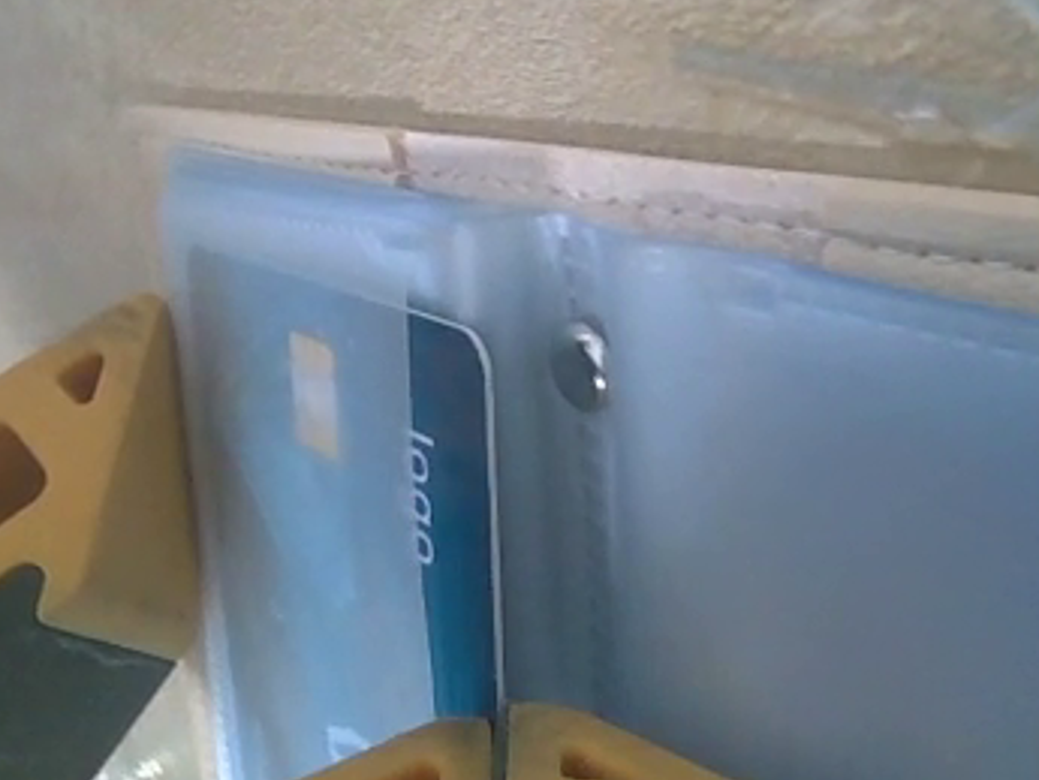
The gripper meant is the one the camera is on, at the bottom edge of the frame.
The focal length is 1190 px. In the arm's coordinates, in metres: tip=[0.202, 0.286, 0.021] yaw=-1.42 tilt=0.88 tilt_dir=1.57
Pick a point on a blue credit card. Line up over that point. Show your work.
Blue credit card: at (453, 531)
Going straight down, the gripper lands at: (600, 717)
Error right in the image ≈ -0.014 m
Error up in the image ≈ 0.013 m
Image right, in the arm's axes = (cos(yaw), sin(yaw)) = (cos(-1.42), sin(-1.42)) = (0.150, -0.989)
Image up, in the arm's axes = (-sin(yaw), cos(yaw)) = (0.989, 0.150)
Move = error right × image right + error up × image up = -0.014 × (0.150, -0.989) + 0.013 × (0.989, 0.150) = (0.011, 0.016) m
Goal = tip + move = (0.202, 0.286) + (0.011, 0.016) = (0.213, 0.302) m
Length of the move = √(0.011² + 0.016²) = 0.019 m
Already lined up (within 0.02 m)? 0.019 < 0.02, so yes
